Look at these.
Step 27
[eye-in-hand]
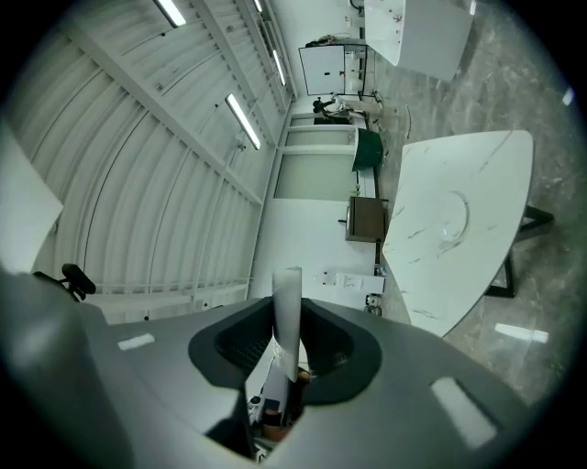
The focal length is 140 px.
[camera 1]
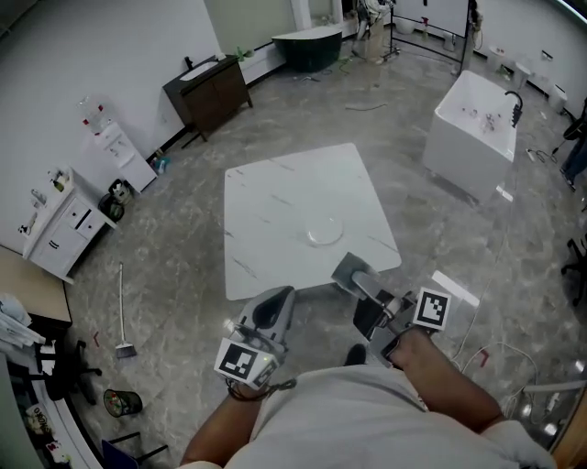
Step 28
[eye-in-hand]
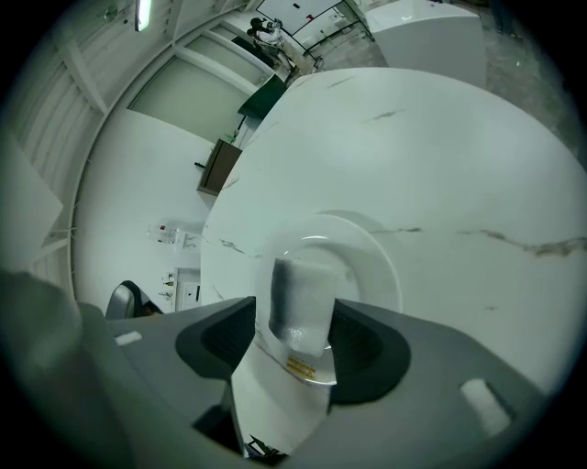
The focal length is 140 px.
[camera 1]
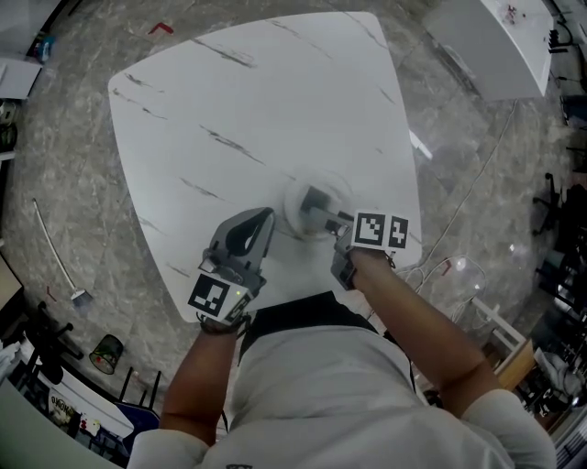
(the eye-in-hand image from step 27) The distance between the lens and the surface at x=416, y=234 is 0.5 m.
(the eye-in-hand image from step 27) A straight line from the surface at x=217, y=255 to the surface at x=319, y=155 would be 3.9 m long.
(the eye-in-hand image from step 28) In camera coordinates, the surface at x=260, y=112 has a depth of 2.2 m.
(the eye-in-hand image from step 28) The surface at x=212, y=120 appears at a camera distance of 2.1 m.
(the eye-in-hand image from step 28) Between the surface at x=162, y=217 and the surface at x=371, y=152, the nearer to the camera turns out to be the surface at x=371, y=152.
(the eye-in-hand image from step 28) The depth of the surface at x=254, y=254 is 0.2 m.
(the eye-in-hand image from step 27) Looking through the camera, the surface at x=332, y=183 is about 3.5 m away.
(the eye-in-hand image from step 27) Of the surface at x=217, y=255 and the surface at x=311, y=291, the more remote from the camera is the surface at x=311, y=291.
